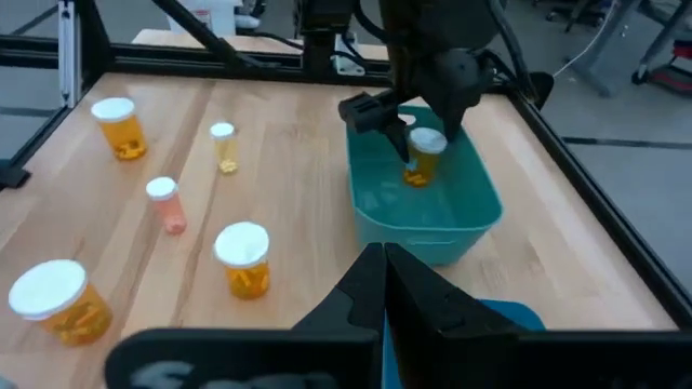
Operator: Would the yellow medicine bottle at (x=241, y=244) be on the left or right hand side of a person facing the camera head-on?
(1) left
(2) right
Robot: (2) right
Operator: If the photo were cut along a vertical line running between the yellow medicine bottle at (x=241, y=244) and the white cap at (x=49, y=286), which piece would hold the yellow medicine bottle at (x=241, y=244), the left or right one?
(1) right
(2) left
Robot: (1) right
